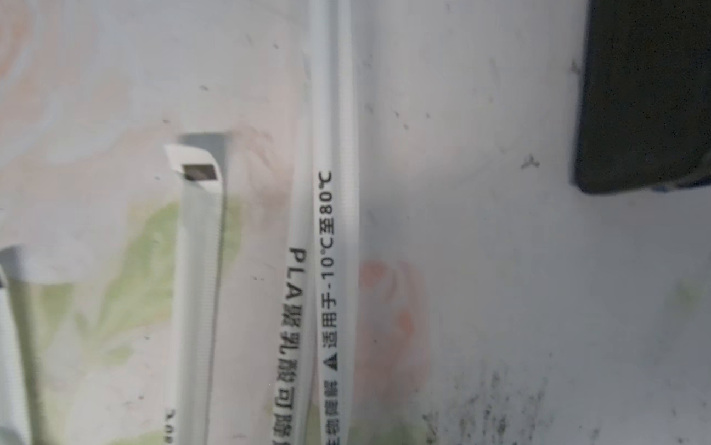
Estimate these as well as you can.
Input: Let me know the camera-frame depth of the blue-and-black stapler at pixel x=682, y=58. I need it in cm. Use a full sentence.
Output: The camera is separated from the blue-and-black stapler at pixel x=682, y=58 by 10.7cm.
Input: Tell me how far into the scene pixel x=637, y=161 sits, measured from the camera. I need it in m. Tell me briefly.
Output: Pixel x=637, y=161 has a depth from the camera of 0.110m.
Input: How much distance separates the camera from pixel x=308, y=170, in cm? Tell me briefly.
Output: Measured from the camera, pixel x=308, y=170 is 11.7cm away.
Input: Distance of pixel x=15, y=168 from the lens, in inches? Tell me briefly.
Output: Pixel x=15, y=168 sits 4.2in from the camera.
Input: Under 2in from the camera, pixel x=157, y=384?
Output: no
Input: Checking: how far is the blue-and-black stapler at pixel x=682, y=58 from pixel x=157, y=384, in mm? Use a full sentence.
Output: The Euclidean distance from the blue-and-black stapler at pixel x=682, y=58 to pixel x=157, y=384 measures 166mm.
